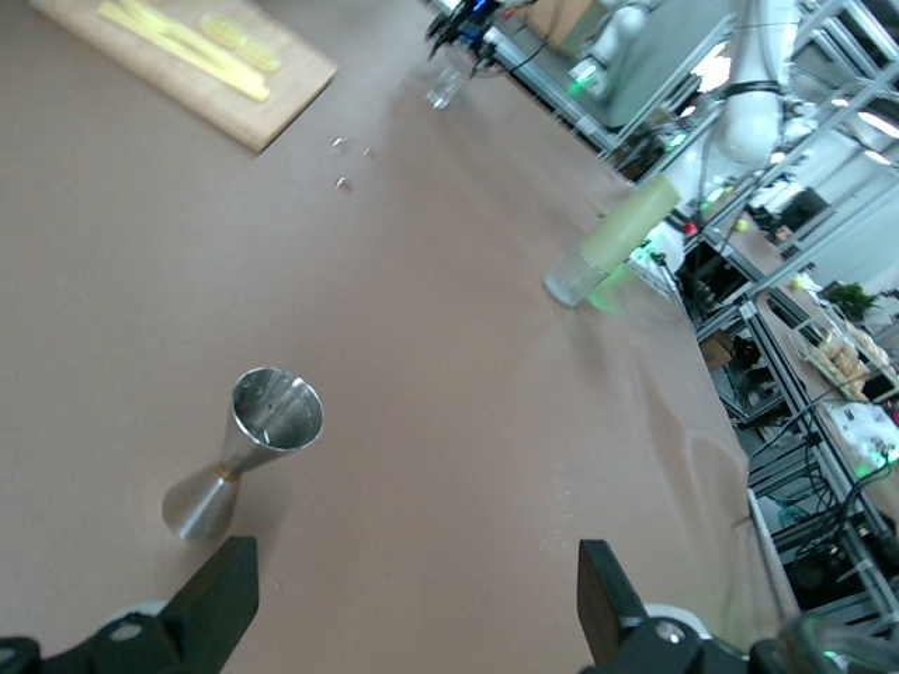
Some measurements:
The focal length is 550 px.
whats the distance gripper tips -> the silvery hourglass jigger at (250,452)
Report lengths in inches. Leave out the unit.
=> 5.1
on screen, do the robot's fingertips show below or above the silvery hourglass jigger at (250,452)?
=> below
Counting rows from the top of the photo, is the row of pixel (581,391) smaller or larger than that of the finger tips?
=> smaller
